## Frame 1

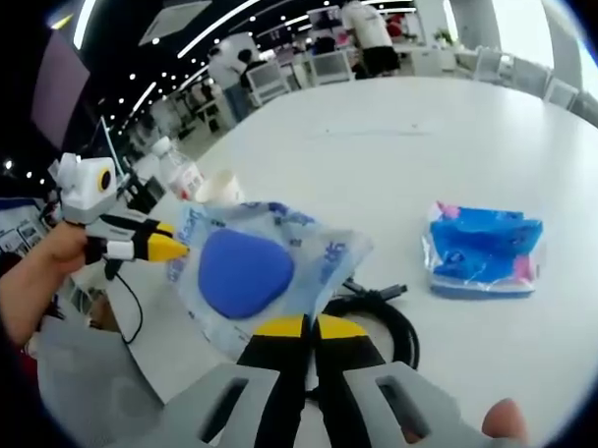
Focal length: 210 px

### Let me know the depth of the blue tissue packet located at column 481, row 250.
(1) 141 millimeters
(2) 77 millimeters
1

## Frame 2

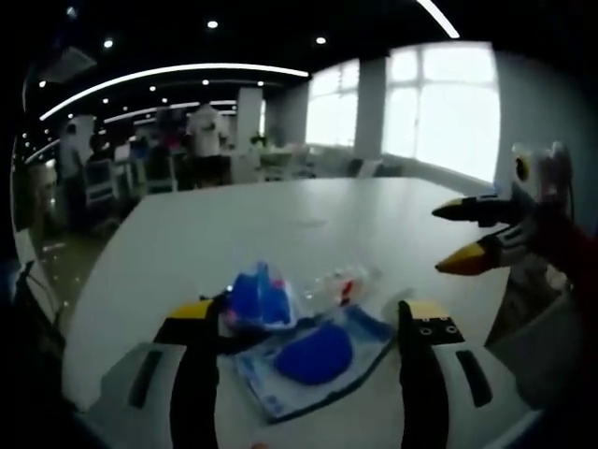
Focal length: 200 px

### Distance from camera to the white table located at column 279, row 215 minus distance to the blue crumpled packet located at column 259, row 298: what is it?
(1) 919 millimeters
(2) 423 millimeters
2

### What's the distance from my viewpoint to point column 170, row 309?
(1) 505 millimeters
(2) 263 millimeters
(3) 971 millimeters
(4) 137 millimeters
2

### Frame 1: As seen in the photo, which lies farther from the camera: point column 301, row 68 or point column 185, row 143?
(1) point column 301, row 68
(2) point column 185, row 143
2

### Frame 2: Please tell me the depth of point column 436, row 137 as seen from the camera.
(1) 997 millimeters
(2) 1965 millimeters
2

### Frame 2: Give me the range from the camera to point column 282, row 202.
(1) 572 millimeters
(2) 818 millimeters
2

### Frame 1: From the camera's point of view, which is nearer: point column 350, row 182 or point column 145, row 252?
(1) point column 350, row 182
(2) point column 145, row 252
2

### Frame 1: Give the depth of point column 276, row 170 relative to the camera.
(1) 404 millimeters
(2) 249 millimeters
1

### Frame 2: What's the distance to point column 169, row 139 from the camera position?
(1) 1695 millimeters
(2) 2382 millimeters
2

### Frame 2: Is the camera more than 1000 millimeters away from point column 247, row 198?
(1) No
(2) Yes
1

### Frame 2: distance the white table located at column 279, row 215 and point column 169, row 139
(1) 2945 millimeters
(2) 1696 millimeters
1

